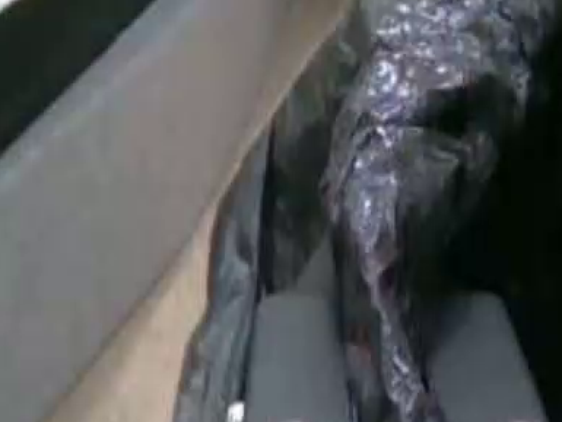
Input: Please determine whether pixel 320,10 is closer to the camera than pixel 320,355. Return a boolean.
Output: false
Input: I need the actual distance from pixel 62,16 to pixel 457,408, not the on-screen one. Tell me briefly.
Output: About 0.593 m.
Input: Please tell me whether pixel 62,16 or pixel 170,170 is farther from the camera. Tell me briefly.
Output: Looks like pixel 170,170.
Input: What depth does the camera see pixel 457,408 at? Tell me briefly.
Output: Maybe 0.100 m.
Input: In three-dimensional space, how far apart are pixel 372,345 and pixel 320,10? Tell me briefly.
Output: Roughly 1.189 m.
